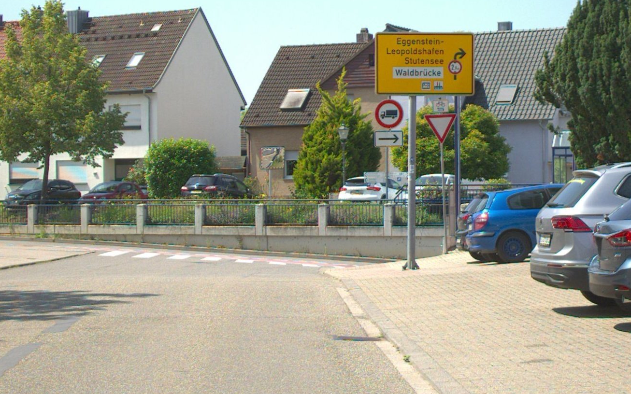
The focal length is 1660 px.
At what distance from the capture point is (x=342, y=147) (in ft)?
256

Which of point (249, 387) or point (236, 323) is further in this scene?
point (236, 323)

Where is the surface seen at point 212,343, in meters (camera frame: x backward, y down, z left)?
(-15.98, 1.41, 1.00)

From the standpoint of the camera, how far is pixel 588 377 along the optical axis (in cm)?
1267

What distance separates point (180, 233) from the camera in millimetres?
64260

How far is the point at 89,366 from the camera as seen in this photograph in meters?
13.8

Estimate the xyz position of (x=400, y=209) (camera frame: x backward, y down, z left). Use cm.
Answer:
(-6073, 46, -314)

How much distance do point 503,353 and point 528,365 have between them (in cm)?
85

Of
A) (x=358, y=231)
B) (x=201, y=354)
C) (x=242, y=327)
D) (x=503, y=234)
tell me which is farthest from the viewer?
(x=358, y=231)

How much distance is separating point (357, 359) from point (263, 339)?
1.96 m

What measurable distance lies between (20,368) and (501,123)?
63.3 metres

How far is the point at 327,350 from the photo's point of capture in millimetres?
15558

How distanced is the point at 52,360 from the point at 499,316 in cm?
623

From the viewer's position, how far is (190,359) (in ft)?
47.4

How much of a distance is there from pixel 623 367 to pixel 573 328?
3.55 metres

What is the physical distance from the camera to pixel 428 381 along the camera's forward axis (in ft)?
43.1

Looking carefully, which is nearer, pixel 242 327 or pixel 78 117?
pixel 242 327

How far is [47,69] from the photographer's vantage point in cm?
6886

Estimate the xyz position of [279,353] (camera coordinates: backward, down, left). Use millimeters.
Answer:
(-15145, 1427, 330)

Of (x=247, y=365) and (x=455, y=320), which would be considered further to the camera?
(x=455, y=320)

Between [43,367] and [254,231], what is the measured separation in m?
49.2

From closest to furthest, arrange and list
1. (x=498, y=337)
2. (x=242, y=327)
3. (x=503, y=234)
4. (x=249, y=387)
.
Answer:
(x=249, y=387) → (x=498, y=337) → (x=242, y=327) → (x=503, y=234)

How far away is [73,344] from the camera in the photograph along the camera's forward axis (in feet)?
52.3
